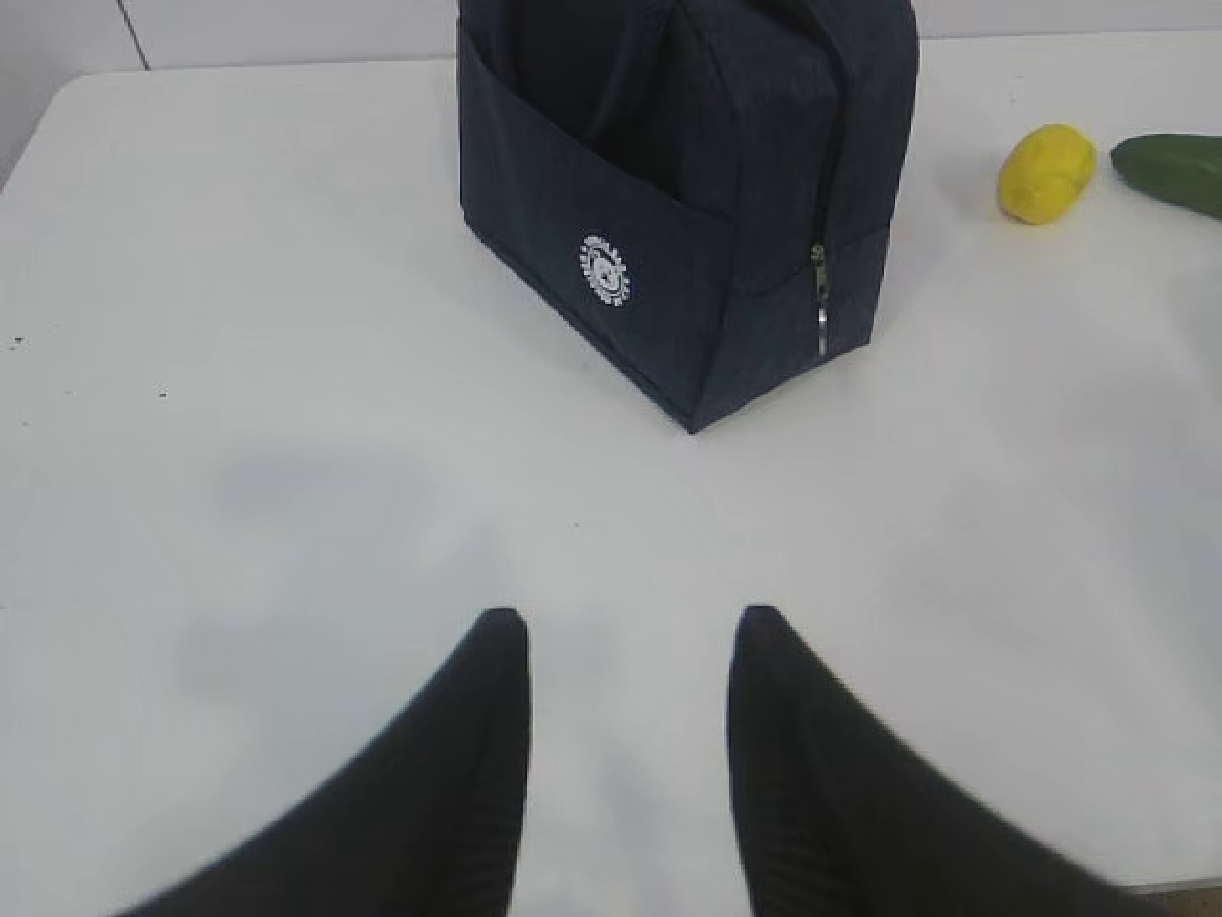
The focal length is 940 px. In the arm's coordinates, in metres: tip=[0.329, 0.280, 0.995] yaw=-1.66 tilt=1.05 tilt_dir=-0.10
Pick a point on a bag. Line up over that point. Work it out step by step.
Bag: pixel (688, 172)
Going straight down, the gripper lands: below the picture
Gap right in the picture ~ 0.026 m
Gap up in the picture ~ 0.248 m
Picture right, in the arm's axes = (cos(yaw), sin(yaw)) = (cos(-1.66), sin(-1.66)) = (-0.089, -0.996)
Picture up, in the arm's axes = (-sin(yaw), cos(yaw)) = (0.996, -0.089)
Move = gap right * picture right + gap up * picture up = 0.026 * (-0.089, -0.996) + 0.248 * (0.996, -0.089) = (0.245, -0.048) m
Target = tip + move = (0.329, 0.280) + (0.245, -0.048) = (0.574, 0.232) m
Distance to move = sqrt(0.245**2 + (-0.048)**2) = 0.250 m
Lined up to begin with (within 0.02 m)? 0.250 >= 0.02, so no
